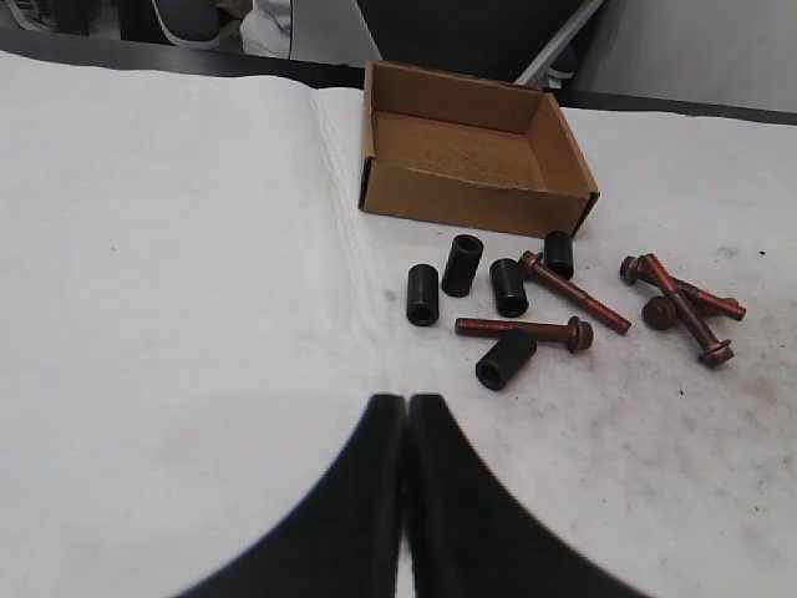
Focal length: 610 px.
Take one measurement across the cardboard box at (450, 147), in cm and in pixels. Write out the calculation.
True span ≈ 15.3 cm
Edge pixels: (364, 135), (588, 168)
Apparent span = √((588 - 364)² + (168 - 135)²) = 226 px
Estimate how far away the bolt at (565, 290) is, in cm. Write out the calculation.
True span ≈ 7.1 cm
Edge pixels: (522, 258), (623, 333)
Apparent span = √((623 - 522)² + (333 - 258)²) = 126 px
Distance = focal length × true span / apparent span = 610 × 7.1 / 126 = 34.4 cm
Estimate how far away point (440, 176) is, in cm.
37.7
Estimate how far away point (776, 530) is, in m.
0.27
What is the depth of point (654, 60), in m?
1.14
